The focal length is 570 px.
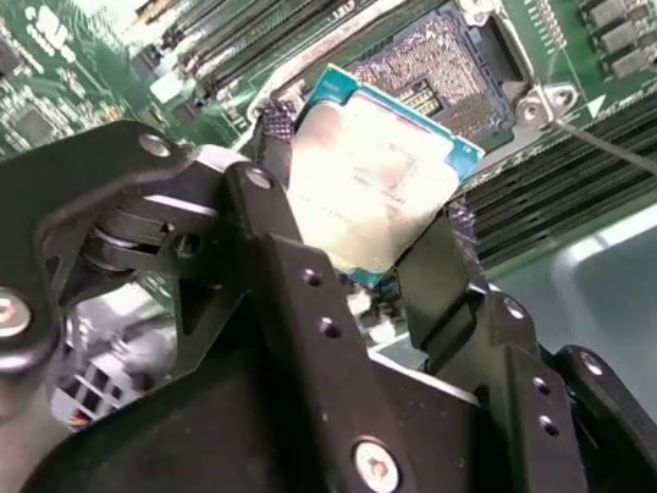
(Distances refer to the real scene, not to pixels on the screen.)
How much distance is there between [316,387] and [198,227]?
0.049 m

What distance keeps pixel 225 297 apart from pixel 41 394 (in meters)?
0.035

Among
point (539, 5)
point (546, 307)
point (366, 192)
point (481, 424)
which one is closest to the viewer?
point (481, 424)

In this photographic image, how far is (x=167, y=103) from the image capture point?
206mm

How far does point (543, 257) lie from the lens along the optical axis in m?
0.245

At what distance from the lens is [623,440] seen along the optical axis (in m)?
0.099

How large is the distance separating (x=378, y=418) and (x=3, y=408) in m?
0.041

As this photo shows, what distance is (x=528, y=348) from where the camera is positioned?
11.0cm

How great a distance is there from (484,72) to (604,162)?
0.063 m

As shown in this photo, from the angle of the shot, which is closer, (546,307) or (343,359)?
(343,359)

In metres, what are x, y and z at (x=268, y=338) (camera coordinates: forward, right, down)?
(0.078, -0.008, 0.012)

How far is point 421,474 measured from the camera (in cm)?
7.3

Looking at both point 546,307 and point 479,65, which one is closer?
point 479,65

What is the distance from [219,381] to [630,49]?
0.185m

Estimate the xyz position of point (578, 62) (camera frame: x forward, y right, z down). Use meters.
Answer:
(0.197, 0.086, -0.064)

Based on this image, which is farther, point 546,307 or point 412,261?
point 546,307

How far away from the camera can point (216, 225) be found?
105 mm

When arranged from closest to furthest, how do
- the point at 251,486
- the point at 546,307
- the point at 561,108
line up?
1. the point at 251,486
2. the point at 561,108
3. the point at 546,307

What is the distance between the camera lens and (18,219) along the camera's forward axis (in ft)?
0.237

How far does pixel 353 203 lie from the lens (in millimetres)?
142

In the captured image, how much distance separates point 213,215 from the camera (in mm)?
104

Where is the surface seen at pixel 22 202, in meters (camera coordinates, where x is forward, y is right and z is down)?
(0.075, -0.041, -0.006)

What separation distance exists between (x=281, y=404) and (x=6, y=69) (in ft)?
0.613
